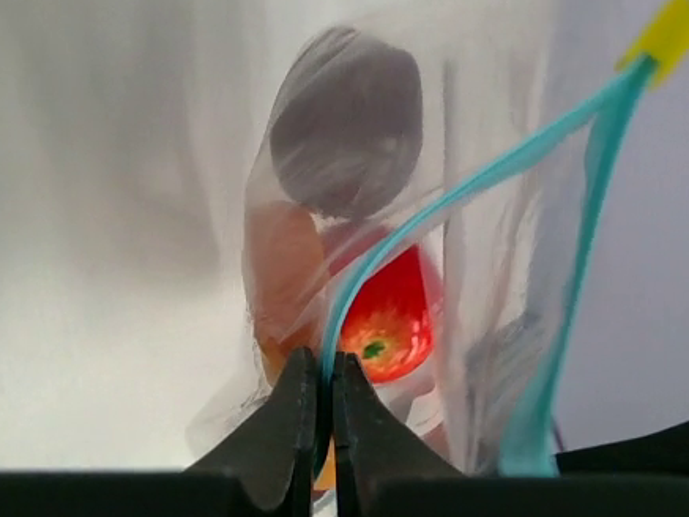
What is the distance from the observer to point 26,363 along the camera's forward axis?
31.6 centimetres

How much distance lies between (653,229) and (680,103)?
152mm

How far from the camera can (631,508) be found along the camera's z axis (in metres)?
0.032

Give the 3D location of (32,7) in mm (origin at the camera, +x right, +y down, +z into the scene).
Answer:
(-146, -117, 287)

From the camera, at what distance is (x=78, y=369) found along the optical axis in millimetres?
339

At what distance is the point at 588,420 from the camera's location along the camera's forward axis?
2.917 ft

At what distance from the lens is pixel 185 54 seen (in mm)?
353

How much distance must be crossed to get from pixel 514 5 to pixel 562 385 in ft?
1.783

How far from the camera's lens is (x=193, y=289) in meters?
0.389

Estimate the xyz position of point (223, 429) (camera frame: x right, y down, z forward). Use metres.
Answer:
(-0.087, 0.122, 0.433)

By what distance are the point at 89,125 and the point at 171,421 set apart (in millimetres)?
193

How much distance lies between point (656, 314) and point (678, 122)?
0.241 metres

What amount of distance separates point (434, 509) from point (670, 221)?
81.8 cm

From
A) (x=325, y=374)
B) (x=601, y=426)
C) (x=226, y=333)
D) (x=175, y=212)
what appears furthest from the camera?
(x=601, y=426)

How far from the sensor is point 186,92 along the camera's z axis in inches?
14.13

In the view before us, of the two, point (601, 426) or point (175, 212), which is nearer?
point (175, 212)

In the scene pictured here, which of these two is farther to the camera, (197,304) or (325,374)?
(197,304)

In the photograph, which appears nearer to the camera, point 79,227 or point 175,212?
point 79,227

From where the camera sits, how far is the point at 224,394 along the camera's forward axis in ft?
1.401

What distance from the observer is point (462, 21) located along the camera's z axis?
56.1cm

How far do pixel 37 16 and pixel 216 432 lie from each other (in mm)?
280

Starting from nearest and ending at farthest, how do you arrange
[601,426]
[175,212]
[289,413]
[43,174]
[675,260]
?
[289,413]
[43,174]
[175,212]
[675,260]
[601,426]

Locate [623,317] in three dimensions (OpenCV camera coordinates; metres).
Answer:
(0.372, 0.079, 0.817)
